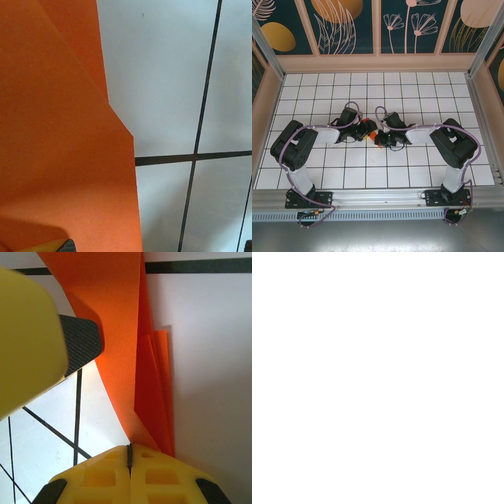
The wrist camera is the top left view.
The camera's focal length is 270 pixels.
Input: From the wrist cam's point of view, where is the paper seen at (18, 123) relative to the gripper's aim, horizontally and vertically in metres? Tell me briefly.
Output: Needs 0.039 m left and 0.046 m up to point at the paper seen at (18, 123).
